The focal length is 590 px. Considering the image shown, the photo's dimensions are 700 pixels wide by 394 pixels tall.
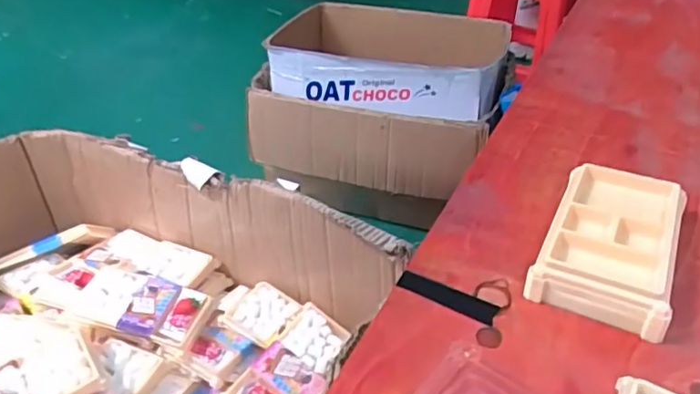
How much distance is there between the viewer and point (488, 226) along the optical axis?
44.6 centimetres

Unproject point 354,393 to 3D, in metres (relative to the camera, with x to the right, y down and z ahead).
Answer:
(0.002, 0.108, 0.326)

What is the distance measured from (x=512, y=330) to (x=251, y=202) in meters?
0.351

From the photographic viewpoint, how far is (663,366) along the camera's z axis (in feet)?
1.095

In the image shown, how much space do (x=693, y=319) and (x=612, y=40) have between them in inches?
18.99

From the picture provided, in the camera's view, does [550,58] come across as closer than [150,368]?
No

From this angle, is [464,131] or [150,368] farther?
[464,131]

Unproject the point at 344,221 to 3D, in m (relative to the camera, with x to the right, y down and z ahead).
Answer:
(-0.005, 0.022, 0.546)

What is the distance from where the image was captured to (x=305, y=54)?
1441 mm

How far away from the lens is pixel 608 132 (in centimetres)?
54.9

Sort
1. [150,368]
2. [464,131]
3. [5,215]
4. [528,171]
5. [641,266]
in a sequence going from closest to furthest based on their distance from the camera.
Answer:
1. [641,266]
2. [528,171]
3. [150,368]
4. [5,215]
5. [464,131]

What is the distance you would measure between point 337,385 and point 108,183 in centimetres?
51.3

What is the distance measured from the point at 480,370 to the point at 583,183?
196 millimetres

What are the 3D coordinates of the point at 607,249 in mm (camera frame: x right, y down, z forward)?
(167, 34, 380)

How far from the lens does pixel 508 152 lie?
0.530 m

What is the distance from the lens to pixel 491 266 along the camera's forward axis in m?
0.407

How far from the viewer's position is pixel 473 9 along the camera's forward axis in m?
2.202

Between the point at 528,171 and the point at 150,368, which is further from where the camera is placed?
the point at 150,368

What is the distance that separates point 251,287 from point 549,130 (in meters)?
0.380

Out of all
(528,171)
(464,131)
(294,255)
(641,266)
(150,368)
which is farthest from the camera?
(464,131)

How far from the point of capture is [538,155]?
521 mm

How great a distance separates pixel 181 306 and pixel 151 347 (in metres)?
0.049

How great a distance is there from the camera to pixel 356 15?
5.482 ft
